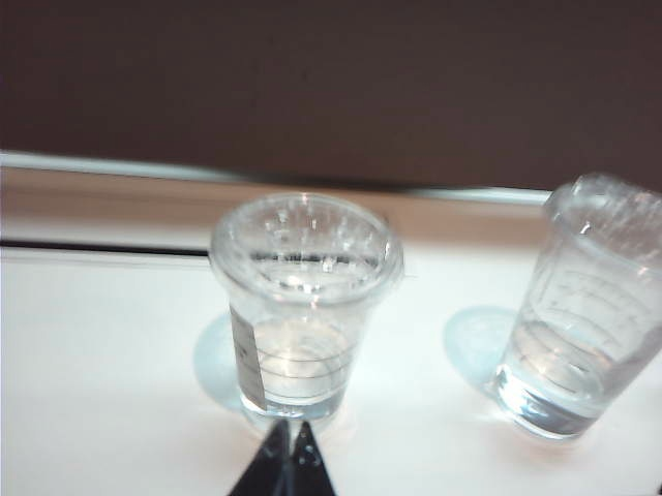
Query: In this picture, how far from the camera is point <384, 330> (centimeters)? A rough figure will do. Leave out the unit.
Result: 37
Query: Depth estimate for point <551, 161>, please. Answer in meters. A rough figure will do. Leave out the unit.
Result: 0.55
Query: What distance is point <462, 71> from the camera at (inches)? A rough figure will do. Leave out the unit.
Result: 19
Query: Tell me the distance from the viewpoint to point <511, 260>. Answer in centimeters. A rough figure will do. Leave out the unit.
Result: 49
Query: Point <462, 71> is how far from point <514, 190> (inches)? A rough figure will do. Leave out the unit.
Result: 7
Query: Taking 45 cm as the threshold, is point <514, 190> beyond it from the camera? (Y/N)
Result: Y.
